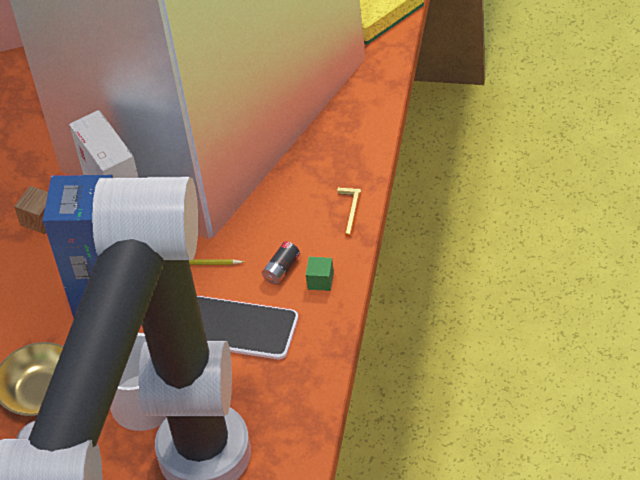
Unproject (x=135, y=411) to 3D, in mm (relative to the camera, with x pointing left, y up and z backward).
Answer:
(211, -196, -2128)

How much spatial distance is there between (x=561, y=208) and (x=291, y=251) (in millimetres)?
1005

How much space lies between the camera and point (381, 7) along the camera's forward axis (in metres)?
2.521

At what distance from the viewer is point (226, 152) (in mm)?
2276

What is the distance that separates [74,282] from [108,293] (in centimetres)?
43.7

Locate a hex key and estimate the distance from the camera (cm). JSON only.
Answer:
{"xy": [353, 207], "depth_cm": 233.5}

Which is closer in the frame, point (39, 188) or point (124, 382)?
point (124, 382)

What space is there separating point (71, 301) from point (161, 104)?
262 millimetres

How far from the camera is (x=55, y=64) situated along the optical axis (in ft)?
7.352

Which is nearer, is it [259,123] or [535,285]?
[259,123]

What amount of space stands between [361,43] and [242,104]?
0.282 metres

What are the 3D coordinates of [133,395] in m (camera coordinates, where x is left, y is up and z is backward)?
(0.211, -0.176, -2.103)

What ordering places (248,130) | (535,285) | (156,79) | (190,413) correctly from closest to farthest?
(190,413), (156,79), (248,130), (535,285)

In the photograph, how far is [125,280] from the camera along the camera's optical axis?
176.6cm

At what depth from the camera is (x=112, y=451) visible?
7.033 ft

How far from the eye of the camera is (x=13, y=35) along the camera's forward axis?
2.561 meters

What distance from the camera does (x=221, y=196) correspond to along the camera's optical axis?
2.309 metres

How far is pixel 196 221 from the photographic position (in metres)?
1.831

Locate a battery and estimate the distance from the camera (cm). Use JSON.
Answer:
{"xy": [281, 263], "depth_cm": 226.7}
